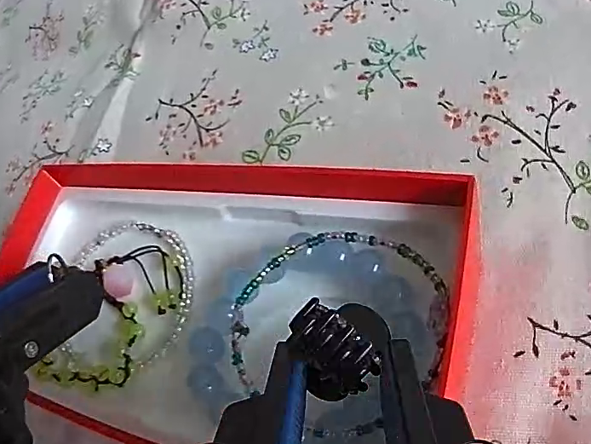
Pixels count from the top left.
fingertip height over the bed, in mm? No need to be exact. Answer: To bring its tips level with the bed, the hand must descend 50 millimeters.
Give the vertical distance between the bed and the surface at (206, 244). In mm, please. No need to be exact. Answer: Measured up from the bed, the surface at (206, 244) is at 32 millimeters.
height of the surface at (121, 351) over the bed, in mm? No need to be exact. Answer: Measured up from the bed, the surface at (121, 351) is at 35 millimeters.
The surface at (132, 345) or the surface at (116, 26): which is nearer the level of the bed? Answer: Of the surface at (132, 345) and the surface at (116, 26), the surface at (116, 26) is lower.
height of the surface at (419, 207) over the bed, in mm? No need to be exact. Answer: Relative to the bed, the height of the surface at (419, 207) is 39 millimeters.
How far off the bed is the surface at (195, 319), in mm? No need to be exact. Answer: Relative to the bed, the height of the surface at (195, 319) is 34 millimeters.
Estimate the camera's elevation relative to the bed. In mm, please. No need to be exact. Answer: The lens's height over the bed is 177 millimeters.
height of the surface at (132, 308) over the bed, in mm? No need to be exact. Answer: The surface at (132, 308) is 35 millimeters above the bed.
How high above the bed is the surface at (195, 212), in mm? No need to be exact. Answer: The surface at (195, 212) is 35 millimeters above the bed.
